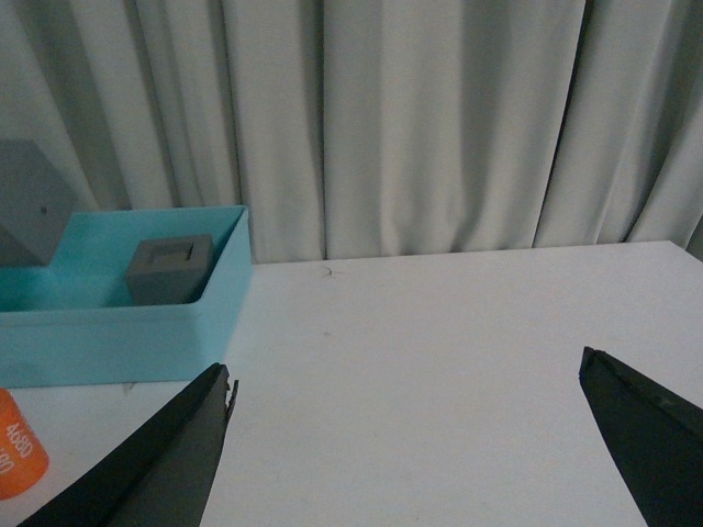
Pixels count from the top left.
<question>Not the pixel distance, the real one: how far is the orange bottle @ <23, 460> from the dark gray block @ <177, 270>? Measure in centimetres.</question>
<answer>Around 22.3 cm, point to point.</answer>
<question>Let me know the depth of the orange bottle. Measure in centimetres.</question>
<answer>The depth is 35.0 cm.</answer>
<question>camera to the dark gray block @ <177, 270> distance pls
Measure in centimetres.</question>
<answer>I'd say 49.8 cm.</answer>
